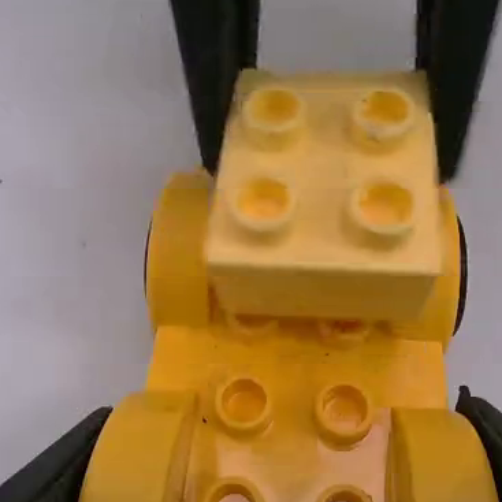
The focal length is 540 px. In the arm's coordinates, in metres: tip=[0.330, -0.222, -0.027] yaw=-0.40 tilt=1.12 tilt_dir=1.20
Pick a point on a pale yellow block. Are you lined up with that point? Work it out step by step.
Pale yellow block: pixel (323, 233)
Where the gripper would land if lowered vertically: (288, 431)
Error right in the picture ≈ 0.007 m
Error up in the picture ≈ 0.014 m
Picture right, in the arm's axes = (cos(yaw), sin(yaw)) = (cos(-0.40), sin(-0.40)) = (0.921, -0.389)
Picture up, in the arm's axes = (-sin(yaw), cos(yaw)) = (0.389, 0.921)
Move = error right × picture right + error up × picture up = 0.007 × (0.921, -0.389) + 0.014 × (0.389, 0.921) = (0.012, 0.010) m
Target = tip + move = (0.330, -0.222) + (0.012, 0.010) = (0.342, -0.212) m
Distance to move = √(0.012² + 0.010²) = 0.016 m
Lined up (within 0.02 m)? 0.016 < 0.02, so yes
